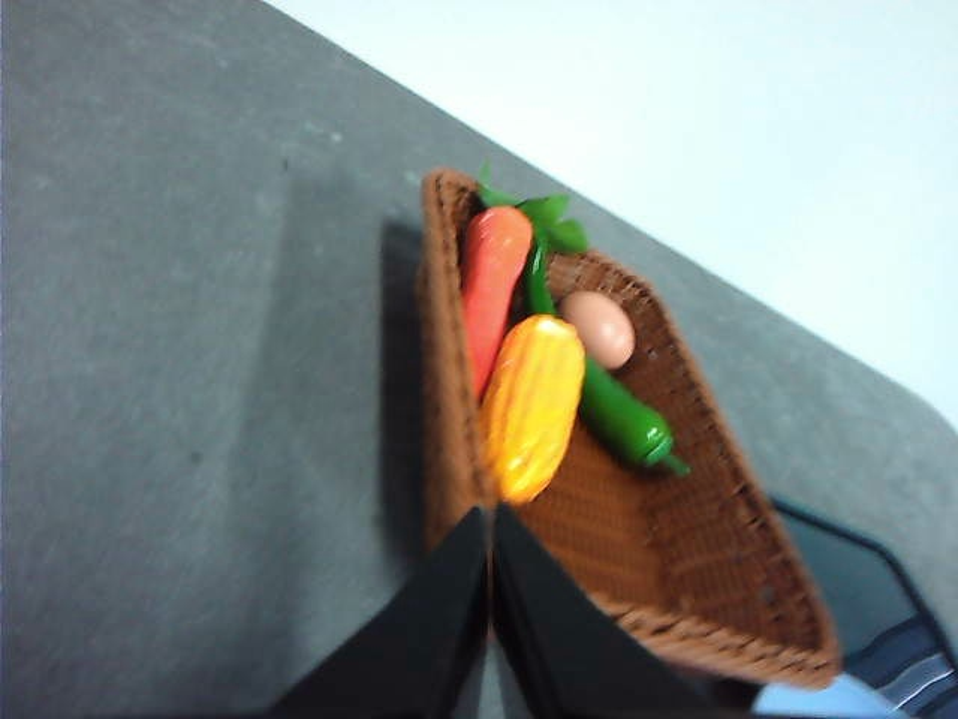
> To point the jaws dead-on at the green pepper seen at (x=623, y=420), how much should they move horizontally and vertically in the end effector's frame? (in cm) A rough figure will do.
Right 7 cm, down 10 cm.
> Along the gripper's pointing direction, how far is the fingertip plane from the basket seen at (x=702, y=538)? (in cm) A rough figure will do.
20 cm.
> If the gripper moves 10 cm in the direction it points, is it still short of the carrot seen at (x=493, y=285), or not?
Yes.
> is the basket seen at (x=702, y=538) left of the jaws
No.
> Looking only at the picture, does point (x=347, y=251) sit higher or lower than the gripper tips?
Higher.
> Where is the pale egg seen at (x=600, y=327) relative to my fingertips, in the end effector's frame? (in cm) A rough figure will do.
Right 7 cm, down 7 cm, forward 32 cm.
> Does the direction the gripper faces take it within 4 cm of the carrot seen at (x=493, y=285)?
Yes.
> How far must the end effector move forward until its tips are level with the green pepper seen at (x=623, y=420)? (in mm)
244 mm.
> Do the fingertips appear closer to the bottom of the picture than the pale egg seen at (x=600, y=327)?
Yes.
